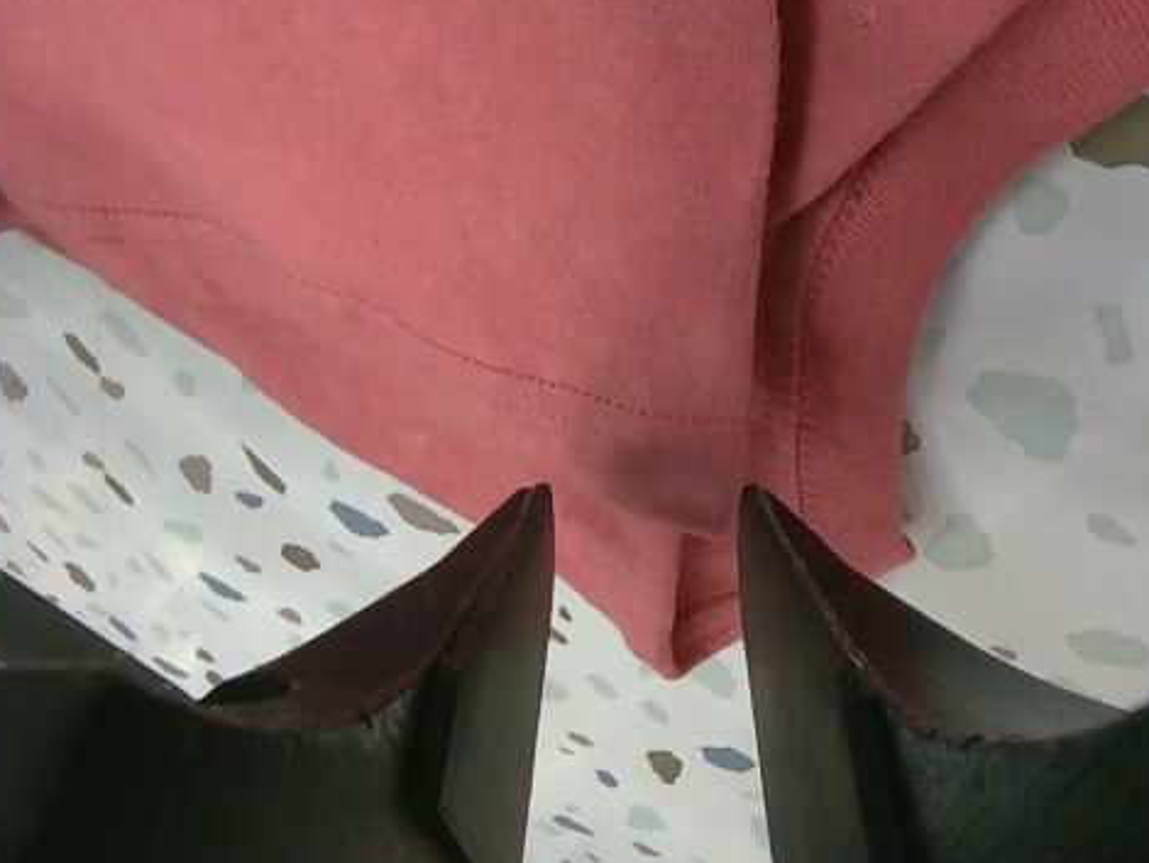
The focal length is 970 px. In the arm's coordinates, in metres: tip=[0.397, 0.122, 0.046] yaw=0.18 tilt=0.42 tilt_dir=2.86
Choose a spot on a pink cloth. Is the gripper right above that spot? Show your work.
Pink cloth: at (561, 130)
Going straight down, the gripper lands at: (670, 460)
Gap right in the picture ≈ -0.020 m
Gap up in the picture ≈ 0.050 m
Picture right, in the arm's axes = (cos(yaw), sin(yaw)) = (cos(0.18), sin(0.18)) = (0.984, 0.179)
Picture up, in the arm's axes = (-sin(yaw), cos(yaw)) = (-0.179, 0.984)
Move = gap right × picture right + gap up × picture up = -0.020 × (0.984, 0.179) + 0.050 × (-0.179, 0.984) = (-0.029, 0.046) m
Goal = tip + move = (0.397, 0.122) + (-0.029, 0.046) = (0.368, 0.168) m
Distance to move = √((-0.029)² + 0.046²) = 0.054 m
Lined up (within 0.02 m)? 0.054 ≥ 0.02, so no
